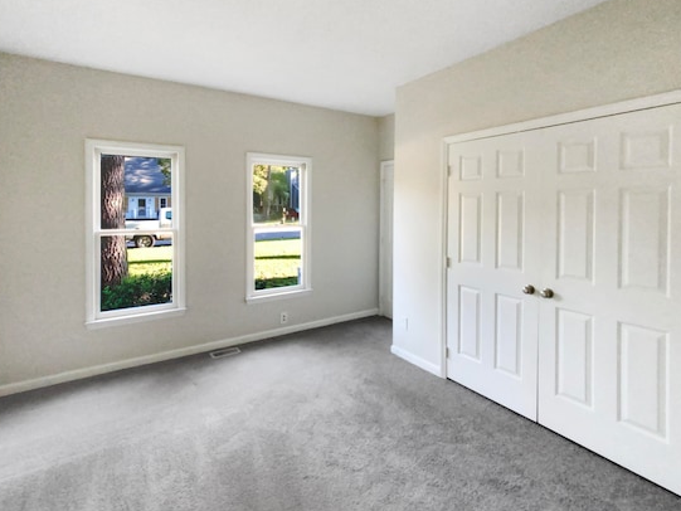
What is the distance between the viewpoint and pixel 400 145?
3812 mm

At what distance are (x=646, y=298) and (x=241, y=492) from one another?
244 centimetres

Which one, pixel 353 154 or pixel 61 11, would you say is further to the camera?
pixel 353 154

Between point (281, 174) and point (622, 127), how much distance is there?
3323 mm

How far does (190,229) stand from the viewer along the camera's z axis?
3805 millimetres

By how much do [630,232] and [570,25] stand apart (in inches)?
53.9

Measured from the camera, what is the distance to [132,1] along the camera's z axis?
2.26 metres

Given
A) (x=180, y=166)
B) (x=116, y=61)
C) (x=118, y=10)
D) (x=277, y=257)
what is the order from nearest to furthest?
(x=118, y=10) < (x=116, y=61) < (x=180, y=166) < (x=277, y=257)

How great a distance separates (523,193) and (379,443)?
2.01 meters

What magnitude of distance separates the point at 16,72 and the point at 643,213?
452cm

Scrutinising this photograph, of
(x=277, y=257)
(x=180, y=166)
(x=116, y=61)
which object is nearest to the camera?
(x=116, y=61)

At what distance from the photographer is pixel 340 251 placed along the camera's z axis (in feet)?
16.4

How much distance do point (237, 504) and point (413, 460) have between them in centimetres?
105

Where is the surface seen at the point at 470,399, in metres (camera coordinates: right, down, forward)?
(1.04, 1.16, 3.05)

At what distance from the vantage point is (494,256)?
2992 millimetres

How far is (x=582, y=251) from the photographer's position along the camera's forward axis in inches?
96.3

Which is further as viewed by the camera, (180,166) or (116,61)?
(180,166)

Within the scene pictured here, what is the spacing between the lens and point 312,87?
3.92 meters

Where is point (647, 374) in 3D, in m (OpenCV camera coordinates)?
(1.70, 0.66, 2.15)

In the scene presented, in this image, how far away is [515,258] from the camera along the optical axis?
285cm

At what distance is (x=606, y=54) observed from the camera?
2.32 meters

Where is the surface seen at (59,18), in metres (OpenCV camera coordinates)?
(-1.86, -1.57, 2.43)

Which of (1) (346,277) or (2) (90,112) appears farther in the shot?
(1) (346,277)
